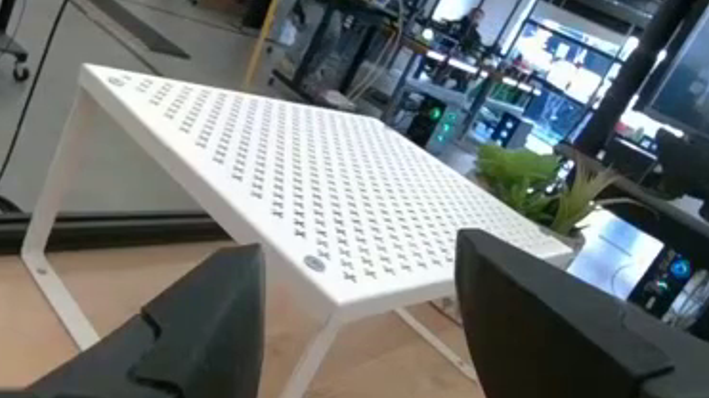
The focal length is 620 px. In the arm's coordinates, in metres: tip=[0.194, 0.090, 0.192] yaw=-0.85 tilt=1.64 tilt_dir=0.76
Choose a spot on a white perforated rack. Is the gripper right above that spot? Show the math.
White perforated rack: at (316, 184)
Going straight down, the gripper lands: below the image
Error right in the image ≈ 0.032 m
Error up in the image ≈ 0.239 m
Image right, in the arm's axes = (cos(yaw), sin(yaw)) = (cos(-0.85), sin(-0.85)) = (0.660, -0.751)
Image up, in the arm's axes = (-sin(yaw), cos(yaw)) = (0.751, 0.660)
Move = error right · image right + error up · image up = 0.032 · (0.660, -0.751) + 0.239 · (0.751, 0.660) = (0.201, 0.134) m
Goal = tip + move = (0.194, 0.090) + (0.201, 0.134) = (0.395, 0.224) m
Distance to move = √(0.201² + 0.134²) = 0.242 m
Lined up (within 0.02 m)? 0.242 ≥ 0.02, so no
